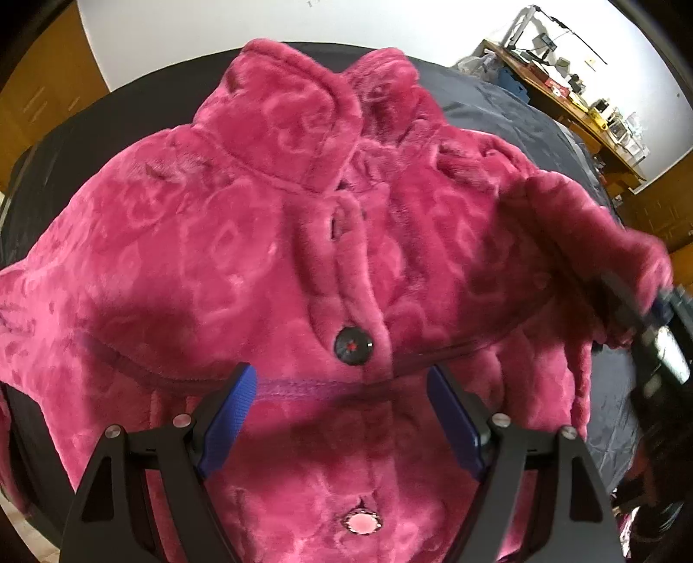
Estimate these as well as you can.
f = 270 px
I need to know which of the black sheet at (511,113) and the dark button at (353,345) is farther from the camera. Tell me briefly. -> The black sheet lies farther out.
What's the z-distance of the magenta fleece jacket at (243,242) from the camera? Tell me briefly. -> Maybe 5.8 inches.
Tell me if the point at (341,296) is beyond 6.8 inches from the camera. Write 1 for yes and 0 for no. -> 0
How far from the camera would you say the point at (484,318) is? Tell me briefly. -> About 6.0 inches from the camera.
